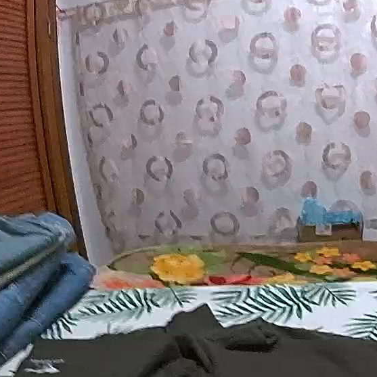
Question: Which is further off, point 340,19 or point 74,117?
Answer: Point 74,117 lies farther out.

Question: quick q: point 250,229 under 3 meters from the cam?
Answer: Yes

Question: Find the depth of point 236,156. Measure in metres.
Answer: 2.16 meters, roughly.

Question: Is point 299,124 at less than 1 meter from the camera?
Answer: No

